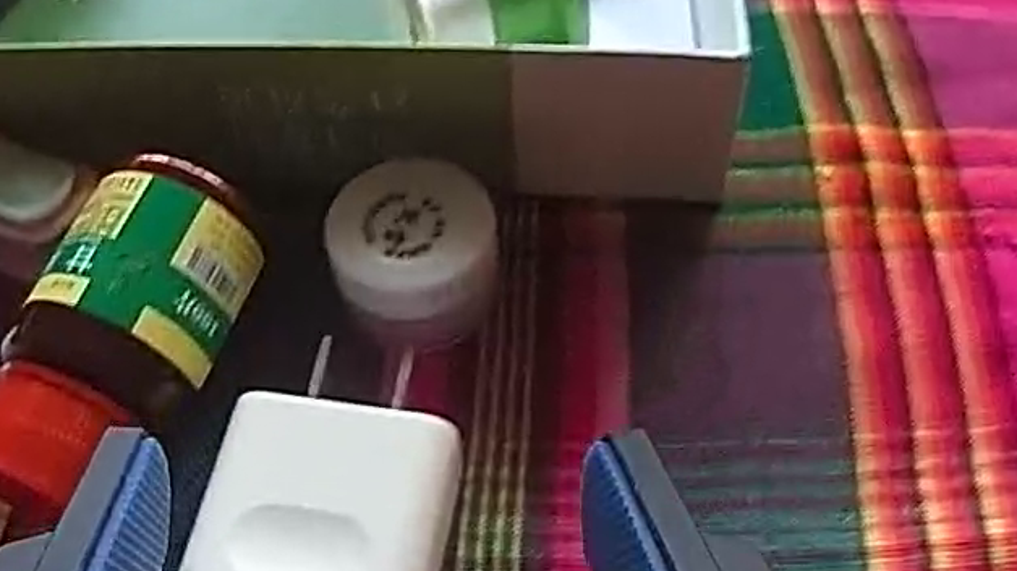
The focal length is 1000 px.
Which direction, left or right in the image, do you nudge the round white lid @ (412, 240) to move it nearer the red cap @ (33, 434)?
Left.
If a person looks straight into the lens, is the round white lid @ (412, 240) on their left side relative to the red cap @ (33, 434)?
Yes.
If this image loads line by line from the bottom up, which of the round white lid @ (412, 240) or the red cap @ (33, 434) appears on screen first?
The red cap.
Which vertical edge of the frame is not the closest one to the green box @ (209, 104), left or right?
Right.
